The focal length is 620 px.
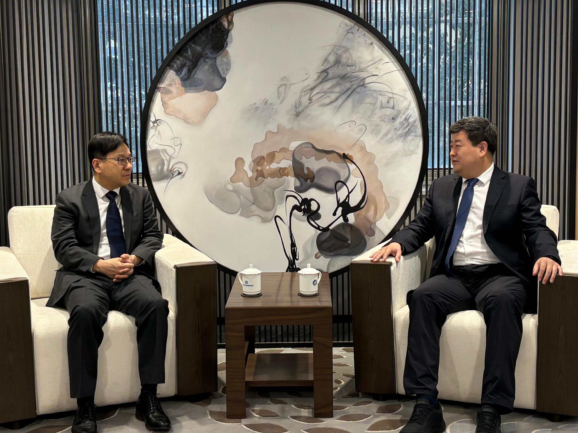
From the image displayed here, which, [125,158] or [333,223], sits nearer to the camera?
[125,158]

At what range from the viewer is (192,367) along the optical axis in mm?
2640

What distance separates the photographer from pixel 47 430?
2382 mm

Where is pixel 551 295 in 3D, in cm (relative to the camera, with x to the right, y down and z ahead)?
(100, 30, 236)

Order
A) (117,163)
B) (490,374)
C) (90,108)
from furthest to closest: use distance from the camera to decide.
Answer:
(90,108), (117,163), (490,374)

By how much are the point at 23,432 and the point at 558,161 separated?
9.55 ft

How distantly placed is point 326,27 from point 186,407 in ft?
6.74

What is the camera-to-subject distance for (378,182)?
339 cm

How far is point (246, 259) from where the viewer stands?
3429mm

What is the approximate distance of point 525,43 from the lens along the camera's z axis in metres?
3.32

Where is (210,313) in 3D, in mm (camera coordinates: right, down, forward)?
(-337, 416, 2653)

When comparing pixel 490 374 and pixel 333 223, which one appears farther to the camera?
pixel 333 223

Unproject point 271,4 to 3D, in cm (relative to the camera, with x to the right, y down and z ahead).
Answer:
(-9, -113, 331)

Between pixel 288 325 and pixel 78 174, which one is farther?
pixel 78 174

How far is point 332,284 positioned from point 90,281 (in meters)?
1.39

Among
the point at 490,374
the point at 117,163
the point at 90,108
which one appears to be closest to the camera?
the point at 490,374

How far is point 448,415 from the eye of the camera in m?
2.50

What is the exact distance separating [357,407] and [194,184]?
1.49 m

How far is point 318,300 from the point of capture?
2517 millimetres

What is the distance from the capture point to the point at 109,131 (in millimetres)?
3299

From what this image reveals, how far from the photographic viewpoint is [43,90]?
3323 millimetres

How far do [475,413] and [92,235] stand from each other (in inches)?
71.1

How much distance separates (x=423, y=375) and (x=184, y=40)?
208 centimetres
